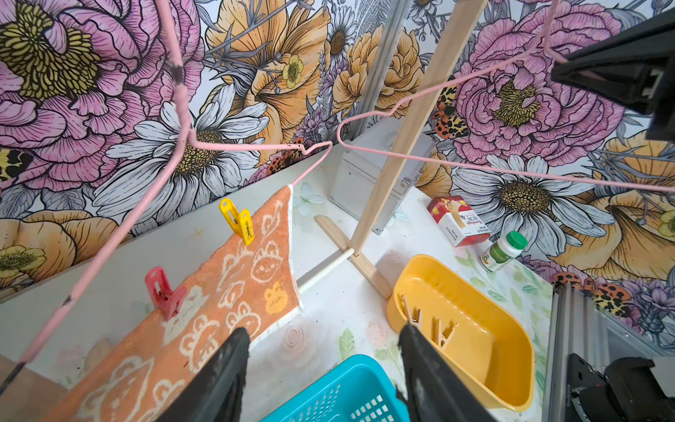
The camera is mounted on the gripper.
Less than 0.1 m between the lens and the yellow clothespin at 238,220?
no
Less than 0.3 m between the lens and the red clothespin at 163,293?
yes
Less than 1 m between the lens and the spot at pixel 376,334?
yes
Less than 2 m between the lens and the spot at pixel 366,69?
yes
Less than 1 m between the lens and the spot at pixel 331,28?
yes
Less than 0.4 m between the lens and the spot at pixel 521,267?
no
